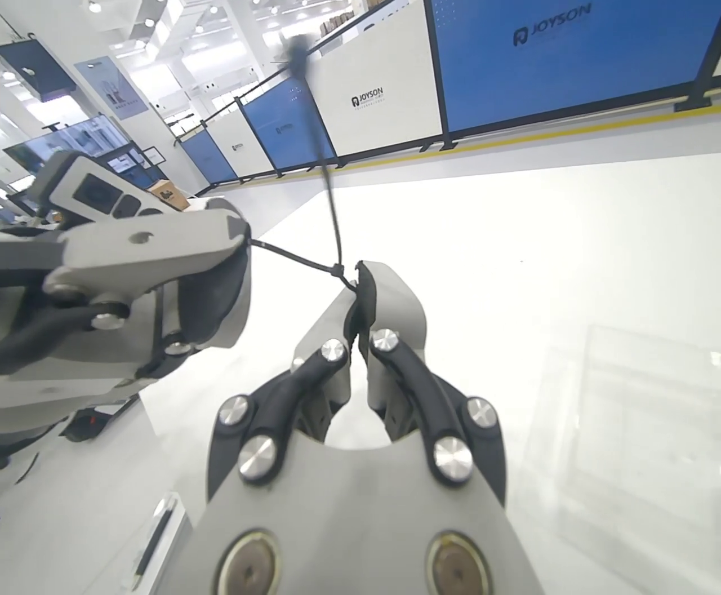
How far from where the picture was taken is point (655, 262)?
0.718 feet

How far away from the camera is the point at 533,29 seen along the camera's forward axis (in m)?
1.482

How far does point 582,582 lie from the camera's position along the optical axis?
0.120m

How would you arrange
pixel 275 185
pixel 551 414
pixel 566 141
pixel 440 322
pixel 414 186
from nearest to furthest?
pixel 551 414
pixel 440 322
pixel 414 186
pixel 566 141
pixel 275 185

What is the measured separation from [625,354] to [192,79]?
656.6cm

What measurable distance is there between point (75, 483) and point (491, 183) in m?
2.148

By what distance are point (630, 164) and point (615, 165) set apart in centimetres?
1.4

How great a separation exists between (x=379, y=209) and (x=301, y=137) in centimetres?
275.7

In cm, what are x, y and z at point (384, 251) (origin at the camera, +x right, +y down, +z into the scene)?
(3.2, -5.6, 38.8)

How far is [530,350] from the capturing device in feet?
0.679

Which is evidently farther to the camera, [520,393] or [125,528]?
[125,528]

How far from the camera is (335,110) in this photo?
7.899 feet

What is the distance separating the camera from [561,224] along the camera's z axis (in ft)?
0.961

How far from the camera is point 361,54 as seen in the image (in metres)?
1.983

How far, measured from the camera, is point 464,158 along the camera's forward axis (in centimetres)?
185.9

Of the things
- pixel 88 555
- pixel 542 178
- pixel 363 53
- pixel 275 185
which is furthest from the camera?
pixel 275 185

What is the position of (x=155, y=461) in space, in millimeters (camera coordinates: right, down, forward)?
(-941, 778, 1127)

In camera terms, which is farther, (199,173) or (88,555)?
(199,173)

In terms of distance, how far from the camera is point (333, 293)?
35.6cm

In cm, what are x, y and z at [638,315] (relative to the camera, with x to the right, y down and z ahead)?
(21.0, 2.1, 19.5)

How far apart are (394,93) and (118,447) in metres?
2.953

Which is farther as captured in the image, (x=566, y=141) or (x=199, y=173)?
(x=199, y=173)

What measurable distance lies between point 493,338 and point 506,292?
57 millimetres
